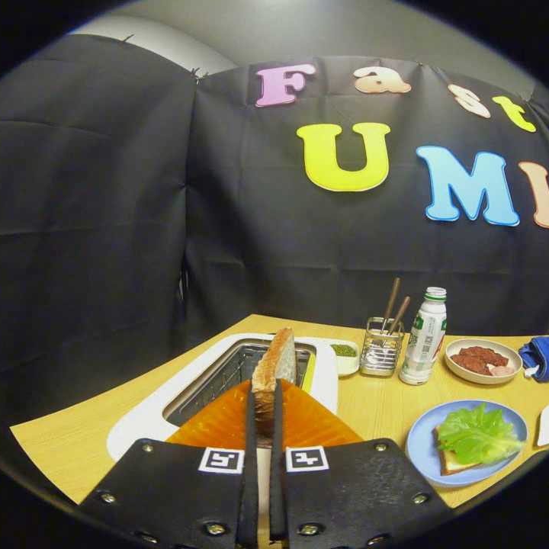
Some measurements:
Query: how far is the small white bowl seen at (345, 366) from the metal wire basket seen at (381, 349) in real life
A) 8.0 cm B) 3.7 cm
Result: A)
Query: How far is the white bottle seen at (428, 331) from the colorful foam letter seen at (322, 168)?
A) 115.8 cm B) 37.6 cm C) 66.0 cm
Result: C)
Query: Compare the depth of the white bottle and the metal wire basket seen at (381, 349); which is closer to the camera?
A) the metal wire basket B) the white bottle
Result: B)
